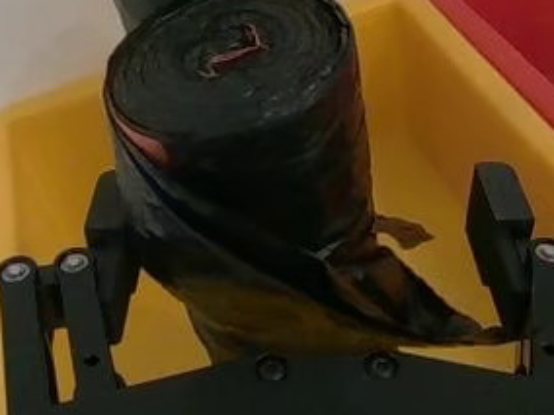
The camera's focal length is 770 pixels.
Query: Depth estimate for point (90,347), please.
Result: about 5.7 in
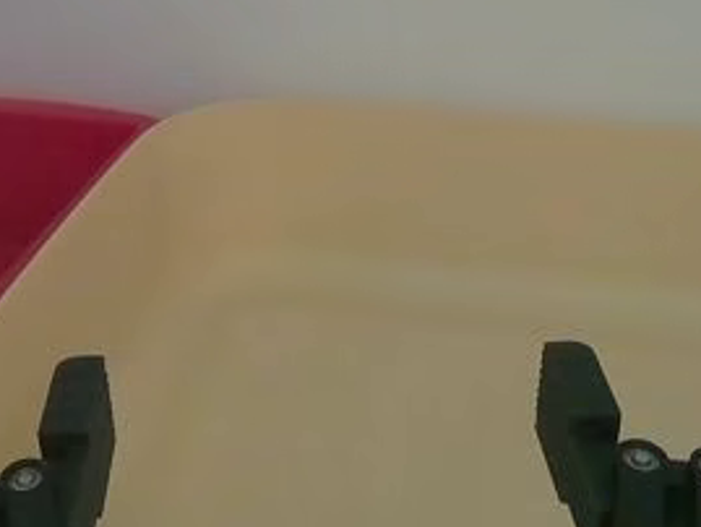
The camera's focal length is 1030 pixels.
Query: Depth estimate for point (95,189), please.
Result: about 13.6 in
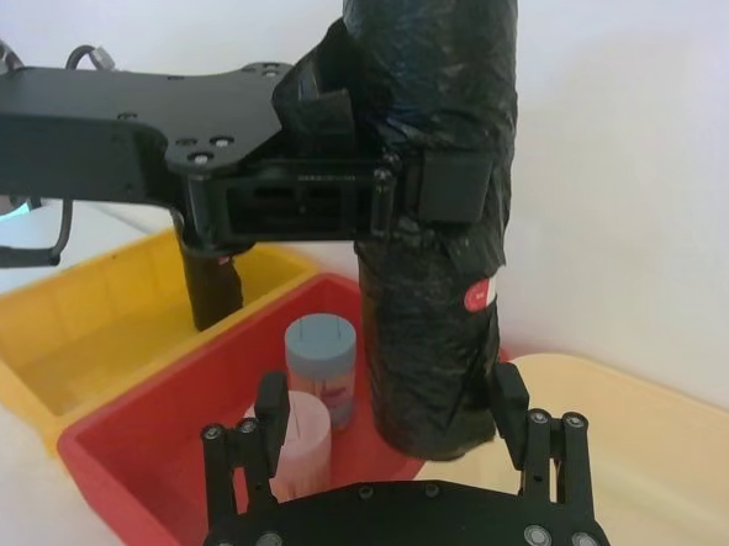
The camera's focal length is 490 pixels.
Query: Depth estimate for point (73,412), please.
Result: about 11.4 in
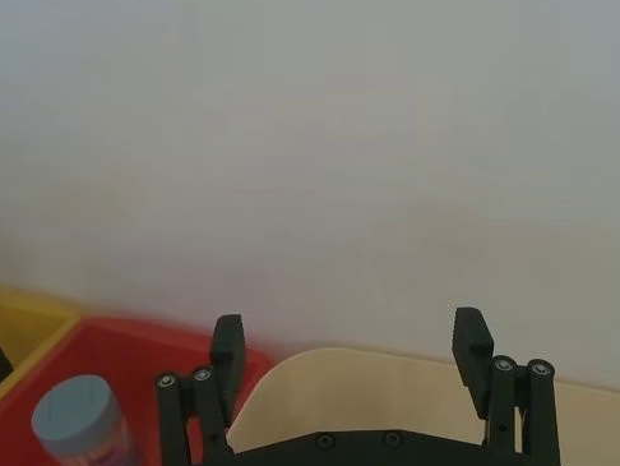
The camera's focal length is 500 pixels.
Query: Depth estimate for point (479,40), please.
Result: about 8.5 in
